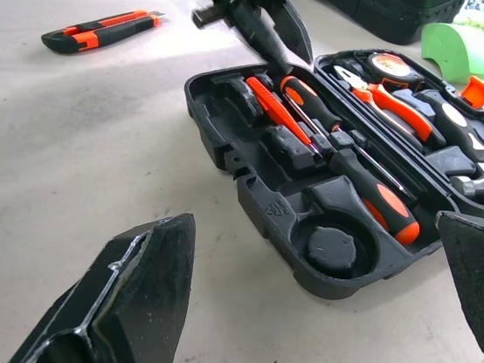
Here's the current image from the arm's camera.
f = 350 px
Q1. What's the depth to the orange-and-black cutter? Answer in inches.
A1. About 14.8 inches.

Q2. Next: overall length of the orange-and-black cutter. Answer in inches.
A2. About 5.4 inches.

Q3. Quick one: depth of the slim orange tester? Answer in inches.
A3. About 12.3 inches.

